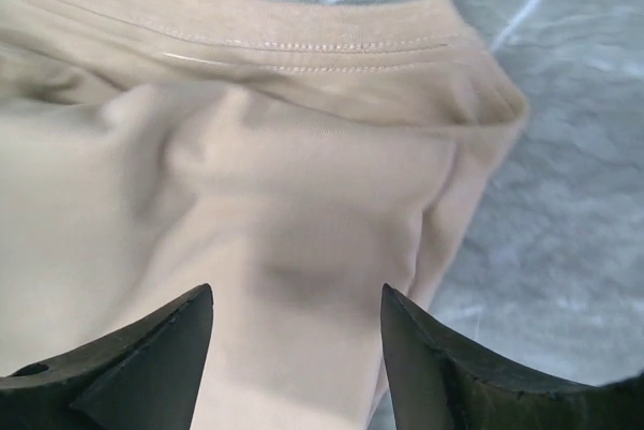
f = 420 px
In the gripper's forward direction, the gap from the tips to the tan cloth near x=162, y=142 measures 5.6 centimeters.
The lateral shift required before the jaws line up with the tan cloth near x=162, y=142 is 5.4 centimeters to the left.
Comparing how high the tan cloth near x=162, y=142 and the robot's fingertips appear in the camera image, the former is higher.
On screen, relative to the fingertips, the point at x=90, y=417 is lower.
